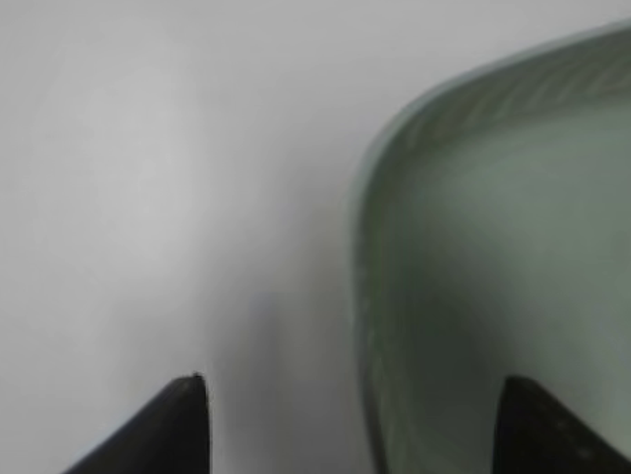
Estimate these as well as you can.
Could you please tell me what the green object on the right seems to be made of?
It seems to be made of plastic.
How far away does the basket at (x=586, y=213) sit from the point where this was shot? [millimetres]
Roughly 224 millimeters
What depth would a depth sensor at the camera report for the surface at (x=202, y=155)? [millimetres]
Roughly 218 millimeters
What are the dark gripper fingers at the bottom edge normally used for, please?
They are normally used for grasping and holding objects.
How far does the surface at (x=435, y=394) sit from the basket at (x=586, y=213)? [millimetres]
Roughly 79 millimeters
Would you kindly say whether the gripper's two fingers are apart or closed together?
The two fingers are apart, with a wide gap between them.
